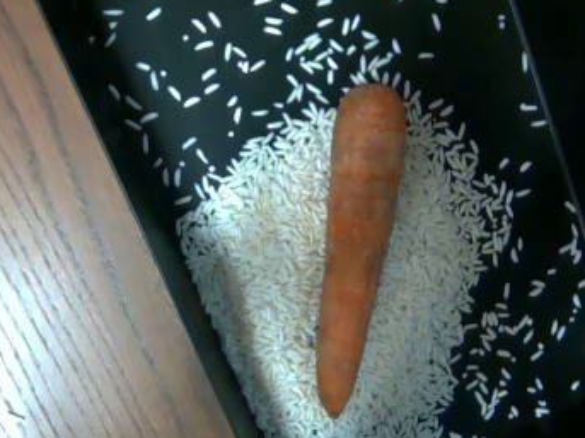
I'd like the real length of the carrot at [370, 125], please.
A) 19.2 cm
B) 7.5 cm
C) 30.8 cm
D) 12.0 cm
D)
How wide should I open the fingers to get around the carrot at [370, 125]?
A) 1.1 cm
B) 2.3 cm
C) 0.5 cm
D) 0.2 cm
B)
Could you estimate how far the carrot at [370, 125] is from the camera?
A) 20.0 cm
B) 10.9 cm
A)
